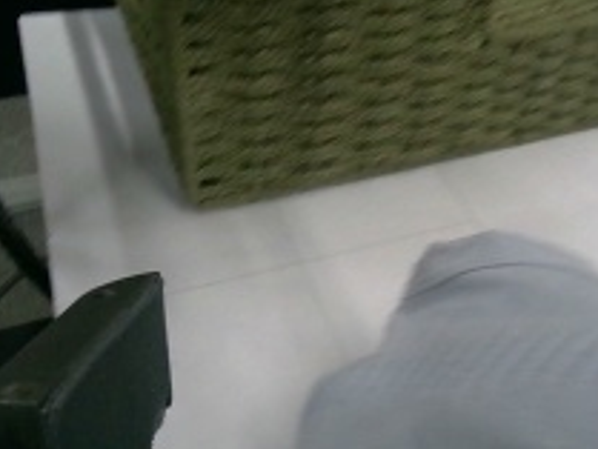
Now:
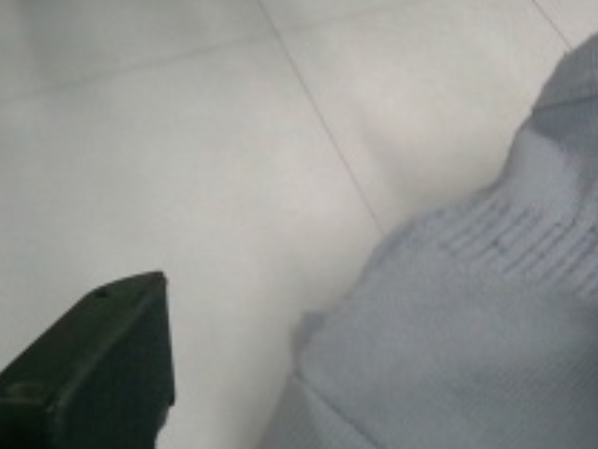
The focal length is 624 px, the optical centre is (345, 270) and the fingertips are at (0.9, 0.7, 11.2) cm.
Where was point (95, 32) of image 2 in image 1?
[173, 259]
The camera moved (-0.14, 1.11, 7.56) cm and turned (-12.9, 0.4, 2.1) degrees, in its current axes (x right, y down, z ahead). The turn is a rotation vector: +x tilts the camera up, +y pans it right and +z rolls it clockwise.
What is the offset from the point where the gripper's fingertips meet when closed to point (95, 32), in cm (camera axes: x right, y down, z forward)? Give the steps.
In image 1: (173, 259)
Lens distortion: small
With the camera's turn undone = (173, 259) rotated by (12.9, -0.4, -2.1) degrees = (160, 122)
Disparity in y = 122 - 32 = 90 px
Pixels from centre = 122 - 270 = -148 px
Depth = (focal length * move down - pixels from centre * move ahead) / disparity = (624 * 1.11 - (-148) * 7.56) / 90 = (692.64 - (-1118.88)) / 90 = 1811.52 / 90 = 20.1 cm
Right of the camera = (x - centre x) * depth / focal length = (95 - 345) * 20.1 / 624 = -8.1 cm
Down from the camera = (y - centre y) * depth / focal length = (32 - 270) * 20.1 / 624 = -7.7 cm
Offset = (right, down, depth) - fingertips = (-8.1, -7.7, 20.1) - (0.9, 0.7, 11.2) = (-9.0, -8.4, 8.9) cm
If I closed now, would that point be between the fingertips? no
